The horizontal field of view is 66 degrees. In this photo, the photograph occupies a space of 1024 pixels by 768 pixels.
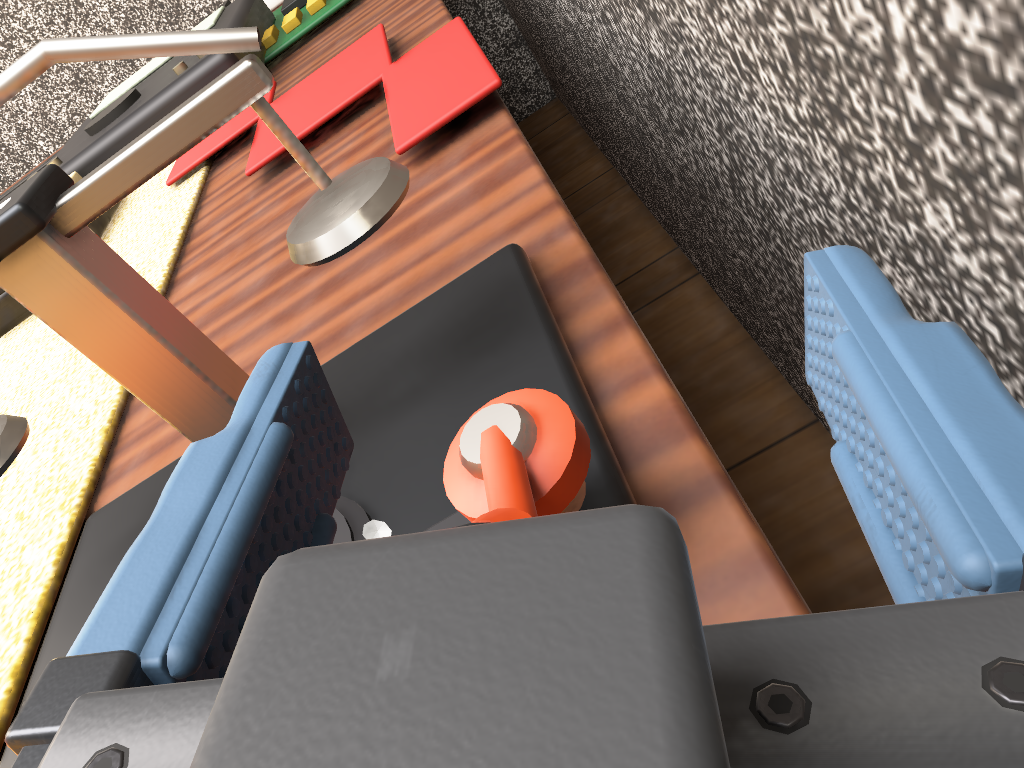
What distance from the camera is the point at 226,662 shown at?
110 millimetres

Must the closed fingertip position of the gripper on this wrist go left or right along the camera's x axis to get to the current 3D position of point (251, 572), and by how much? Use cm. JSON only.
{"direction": "left", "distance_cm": 4.9}

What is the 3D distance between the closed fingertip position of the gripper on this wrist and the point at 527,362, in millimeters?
171

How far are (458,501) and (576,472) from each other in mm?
35

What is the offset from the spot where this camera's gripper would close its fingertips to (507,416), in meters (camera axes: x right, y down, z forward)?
(-0.010, 0.015, 0.064)

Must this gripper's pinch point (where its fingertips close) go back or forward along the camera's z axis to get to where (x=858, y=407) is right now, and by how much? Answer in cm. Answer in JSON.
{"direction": "back", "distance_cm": 3.7}

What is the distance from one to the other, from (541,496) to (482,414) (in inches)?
1.22

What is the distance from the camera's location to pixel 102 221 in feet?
3.41

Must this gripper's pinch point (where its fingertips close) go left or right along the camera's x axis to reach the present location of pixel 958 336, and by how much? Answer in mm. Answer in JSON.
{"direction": "right", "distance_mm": 54}

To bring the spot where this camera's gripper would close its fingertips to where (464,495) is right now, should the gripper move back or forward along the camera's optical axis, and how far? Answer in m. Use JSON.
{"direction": "forward", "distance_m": 0.065}

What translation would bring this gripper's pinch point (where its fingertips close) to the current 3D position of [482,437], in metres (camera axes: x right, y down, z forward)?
(-0.017, 0.020, 0.063)

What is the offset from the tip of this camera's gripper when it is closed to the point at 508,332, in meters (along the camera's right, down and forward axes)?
(-0.011, -0.017, 0.194)

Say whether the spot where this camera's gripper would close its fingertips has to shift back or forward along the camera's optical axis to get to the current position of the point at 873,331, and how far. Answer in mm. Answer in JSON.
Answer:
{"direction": "back", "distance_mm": 39}

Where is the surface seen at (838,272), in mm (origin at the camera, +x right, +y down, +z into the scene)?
(55, -19, 134)

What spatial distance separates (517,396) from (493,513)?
0.07 metres

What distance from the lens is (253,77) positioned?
0.916 ft

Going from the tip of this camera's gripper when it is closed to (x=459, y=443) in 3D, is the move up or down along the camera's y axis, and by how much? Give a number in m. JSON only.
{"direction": "down", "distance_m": 0.023}

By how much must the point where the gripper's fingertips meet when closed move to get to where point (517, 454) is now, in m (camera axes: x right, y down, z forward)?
(-0.008, 0.024, 0.055)

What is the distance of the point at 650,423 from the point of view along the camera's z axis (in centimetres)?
28.9

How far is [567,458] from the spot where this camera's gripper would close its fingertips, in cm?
6.3
